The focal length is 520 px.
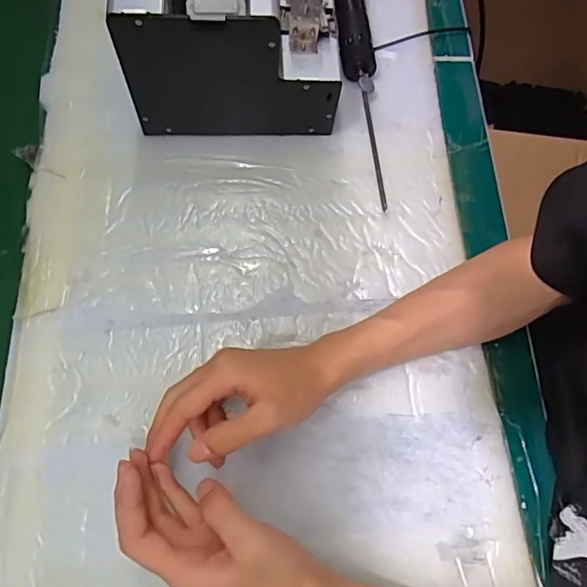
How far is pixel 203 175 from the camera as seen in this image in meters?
0.482

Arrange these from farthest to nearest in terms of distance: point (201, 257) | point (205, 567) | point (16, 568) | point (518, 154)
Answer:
point (518, 154) > point (201, 257) > point (16, 568) > point (205, 567)

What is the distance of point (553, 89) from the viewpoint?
127.2 cm

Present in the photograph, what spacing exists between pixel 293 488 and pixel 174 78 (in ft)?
1.120

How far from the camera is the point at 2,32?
77.4cm

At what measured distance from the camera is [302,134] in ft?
1.636

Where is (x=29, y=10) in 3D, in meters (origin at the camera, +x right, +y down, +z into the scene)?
(-0.390, -0.420, 0.761)

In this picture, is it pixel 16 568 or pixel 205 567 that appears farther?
pixel 16 568

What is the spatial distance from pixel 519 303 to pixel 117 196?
0.356m

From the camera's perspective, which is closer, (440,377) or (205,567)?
(205,567)

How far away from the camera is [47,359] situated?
417 mm

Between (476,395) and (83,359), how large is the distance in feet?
1.050

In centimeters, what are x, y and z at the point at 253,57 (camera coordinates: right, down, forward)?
(-3.1, -18.7, 40.4)

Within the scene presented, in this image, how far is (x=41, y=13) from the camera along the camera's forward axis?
0.767m

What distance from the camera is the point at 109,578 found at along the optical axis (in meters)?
0.372

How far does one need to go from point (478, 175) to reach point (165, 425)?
36.9 centimetres

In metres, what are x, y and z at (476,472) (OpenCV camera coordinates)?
(0.143, 0.139, 0.405)

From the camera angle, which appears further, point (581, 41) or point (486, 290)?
point (581, 41)

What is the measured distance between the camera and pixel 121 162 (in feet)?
1.574

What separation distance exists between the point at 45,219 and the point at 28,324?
0.306 ft

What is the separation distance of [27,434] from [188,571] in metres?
0.174

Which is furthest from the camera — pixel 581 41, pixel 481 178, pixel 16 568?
pixel 581 41

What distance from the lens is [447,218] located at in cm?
47.8
